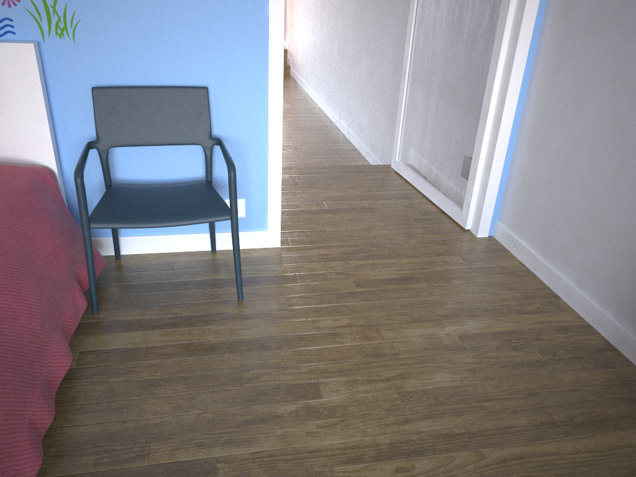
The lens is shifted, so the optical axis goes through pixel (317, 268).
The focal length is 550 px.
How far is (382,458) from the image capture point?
137cm

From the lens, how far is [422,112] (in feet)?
9.69

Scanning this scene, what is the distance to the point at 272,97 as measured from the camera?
6.77 ft

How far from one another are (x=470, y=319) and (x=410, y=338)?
0.88 ft

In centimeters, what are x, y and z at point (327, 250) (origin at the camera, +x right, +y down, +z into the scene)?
(4, -8, 236)

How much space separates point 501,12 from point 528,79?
0.29m

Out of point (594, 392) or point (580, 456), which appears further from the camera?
point (594, 392)

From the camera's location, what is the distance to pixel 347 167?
3361 millimetres

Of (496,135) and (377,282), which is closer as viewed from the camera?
(377,282)

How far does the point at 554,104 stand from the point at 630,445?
4.18ft

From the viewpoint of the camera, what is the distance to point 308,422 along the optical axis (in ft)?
4.83

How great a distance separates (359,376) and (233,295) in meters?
0.61

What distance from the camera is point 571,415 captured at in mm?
1542

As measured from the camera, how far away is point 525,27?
2.13 m

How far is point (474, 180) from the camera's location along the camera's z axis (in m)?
2.50

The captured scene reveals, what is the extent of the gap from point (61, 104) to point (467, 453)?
1.74 m

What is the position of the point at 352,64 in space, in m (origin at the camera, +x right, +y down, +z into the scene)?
(0.30, -1.75, 4.73)

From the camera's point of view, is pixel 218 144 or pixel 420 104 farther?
pixel 420 104

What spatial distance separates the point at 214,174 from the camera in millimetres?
2169

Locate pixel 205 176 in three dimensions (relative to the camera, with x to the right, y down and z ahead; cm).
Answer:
(-42, -35, 207)

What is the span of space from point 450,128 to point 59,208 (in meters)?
1.79

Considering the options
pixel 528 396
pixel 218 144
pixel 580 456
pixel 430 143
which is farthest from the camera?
pixel 430 143

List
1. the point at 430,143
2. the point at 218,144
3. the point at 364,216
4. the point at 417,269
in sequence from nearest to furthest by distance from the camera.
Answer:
the point at 218,144
the point at 417,269
the point at 364,216
the point at 430,143
